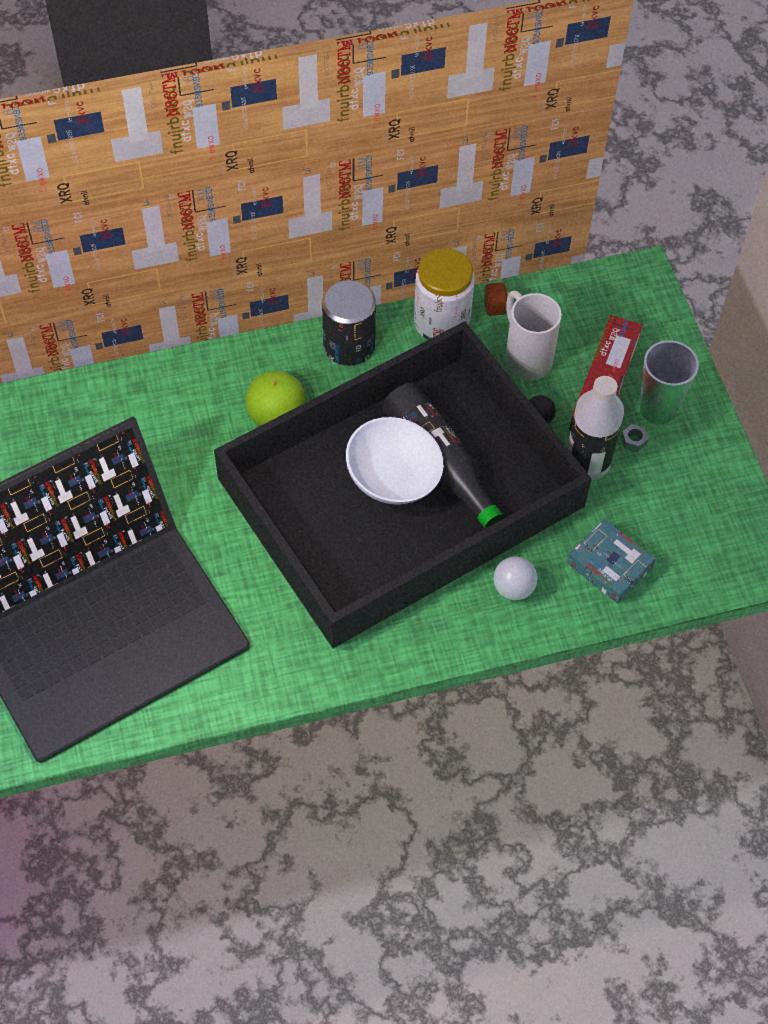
depth reading for the bottle at [451, 449]	7.3 feet
distance from the box at [610, 561] to the bottle at [451, 449]	0.8 feet
estimated depth of the spot at [60, 362]	9.1 feet
the box at [610, 561] z distance from camera	7.1 feet
viewer distance to the charger at [495, 298]	7.8 feet
the spot at [502, 435] distance from viewpoint	7.6 feet
measured depth of the spot at [176, 626]	7.0 feet
